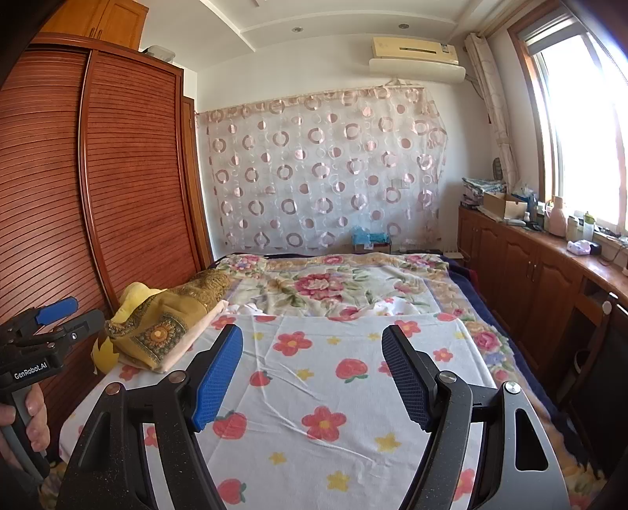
<question>Report the depth value at the point at (444, 379). Report lengths in centimetres. Digits only.</question>
<answer>7.0</answer>
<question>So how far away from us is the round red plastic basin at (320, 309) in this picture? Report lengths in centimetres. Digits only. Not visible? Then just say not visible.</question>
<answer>not visible</answer>
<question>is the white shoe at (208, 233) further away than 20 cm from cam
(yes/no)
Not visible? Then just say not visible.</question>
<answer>not visible</answer>
<question>What depth does the camera see the point at (246, 124) at? Report lengths in centimetres. Digits only.</question>
<answer>186.8</answer>
